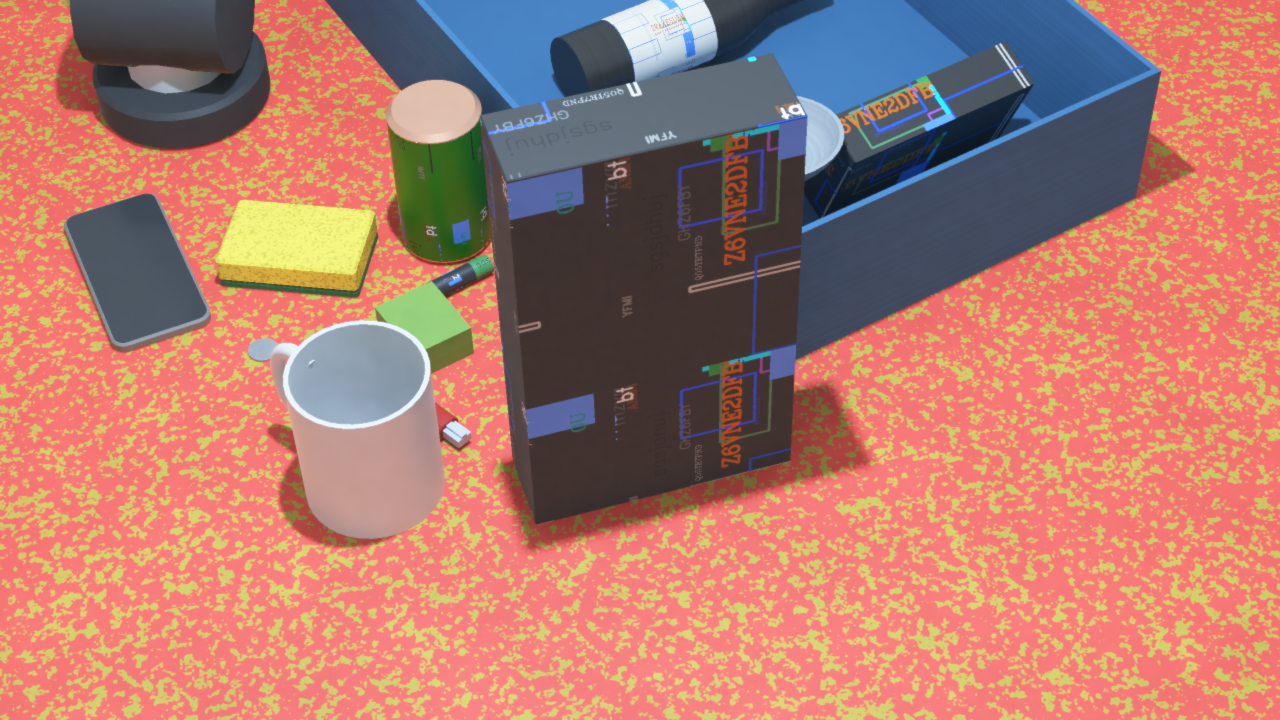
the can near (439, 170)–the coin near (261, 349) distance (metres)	0.2
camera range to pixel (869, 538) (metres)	1.4
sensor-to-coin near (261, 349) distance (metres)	1.5
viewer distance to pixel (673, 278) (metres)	1.3
